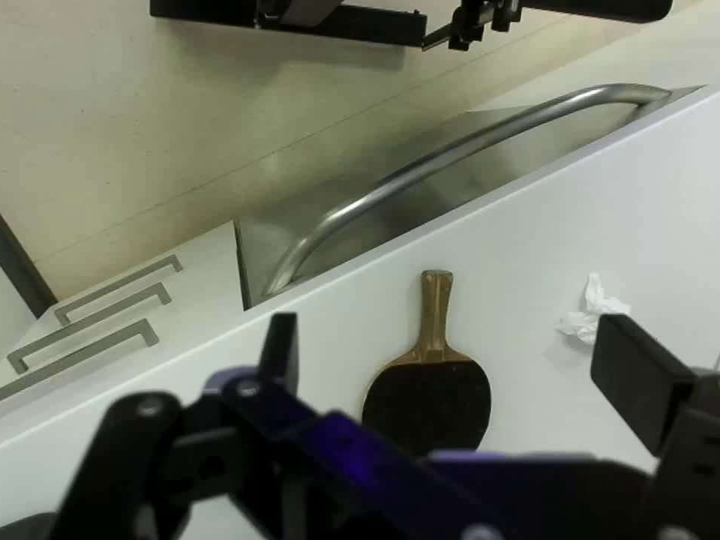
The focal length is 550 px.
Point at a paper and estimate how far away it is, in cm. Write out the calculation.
Location: (579, 323)
Edge pixels: (568, 335), (607, 296)
Span in the image = √((607 − 568)² + (335 − 296)²) = 55 px
Real span ≈ 5.6 cm
Depth = focal length × real span / span in the image = 550 × 5.6 / 55 = 56.0 cm
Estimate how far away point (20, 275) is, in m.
0.92
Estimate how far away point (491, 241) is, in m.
0.54
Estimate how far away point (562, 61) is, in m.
1.02
